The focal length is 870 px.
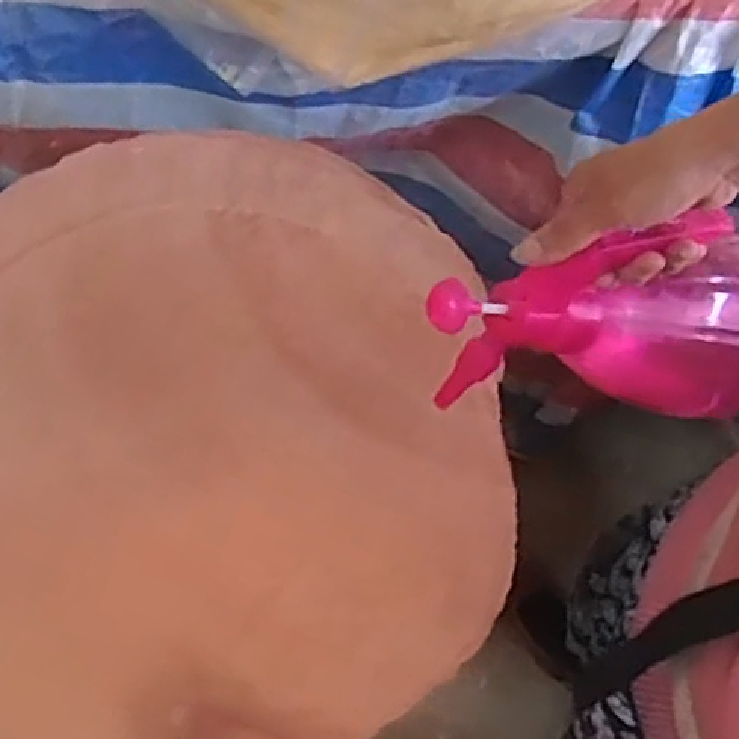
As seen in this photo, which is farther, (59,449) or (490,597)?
(59,449)

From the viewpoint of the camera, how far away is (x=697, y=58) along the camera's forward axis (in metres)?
0.796

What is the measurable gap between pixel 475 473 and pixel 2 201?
508 millimetres

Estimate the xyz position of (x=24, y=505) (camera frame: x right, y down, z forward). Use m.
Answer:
(-0.266, 0.105, 0.662)

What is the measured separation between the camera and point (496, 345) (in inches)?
21.88

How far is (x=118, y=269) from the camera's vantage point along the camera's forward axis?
0.801m

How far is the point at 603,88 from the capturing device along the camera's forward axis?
0.842m

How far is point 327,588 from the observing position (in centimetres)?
64.2

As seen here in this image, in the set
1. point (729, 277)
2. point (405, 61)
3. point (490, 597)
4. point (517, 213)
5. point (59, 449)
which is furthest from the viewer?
point (517, 213)

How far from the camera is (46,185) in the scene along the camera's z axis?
816mm

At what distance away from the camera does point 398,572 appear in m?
0.660

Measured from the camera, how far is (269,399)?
0.759m

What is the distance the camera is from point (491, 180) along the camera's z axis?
1014 millimetres

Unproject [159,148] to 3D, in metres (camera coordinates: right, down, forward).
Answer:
(-0.211, -0.221, 0.847)

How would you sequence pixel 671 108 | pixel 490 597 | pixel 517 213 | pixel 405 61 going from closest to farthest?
1. pixel 490 597
2. pixel 405 61
3. pixel 671 108
4. pixel 517 213

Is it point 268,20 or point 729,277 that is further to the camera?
point 268,20

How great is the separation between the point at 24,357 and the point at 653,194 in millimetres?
539

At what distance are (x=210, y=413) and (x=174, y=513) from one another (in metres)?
0.102

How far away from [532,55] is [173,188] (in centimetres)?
36.7

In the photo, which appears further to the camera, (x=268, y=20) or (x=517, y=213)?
(x=517, y=213)

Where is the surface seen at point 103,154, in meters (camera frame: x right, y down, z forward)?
(-0.264, -0.213, 0.834)

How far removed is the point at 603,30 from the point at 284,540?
53.6 cm

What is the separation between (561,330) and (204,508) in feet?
1.031
